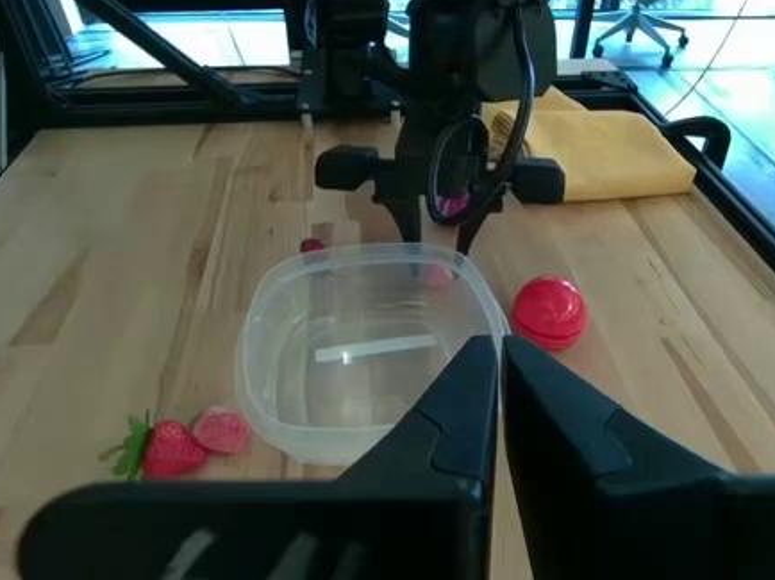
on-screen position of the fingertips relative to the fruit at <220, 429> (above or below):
Above.
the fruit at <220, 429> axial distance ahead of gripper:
201 mm.
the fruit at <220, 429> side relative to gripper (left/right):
Left.
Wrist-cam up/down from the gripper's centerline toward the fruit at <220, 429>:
Down.
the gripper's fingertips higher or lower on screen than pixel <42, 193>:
Lower.
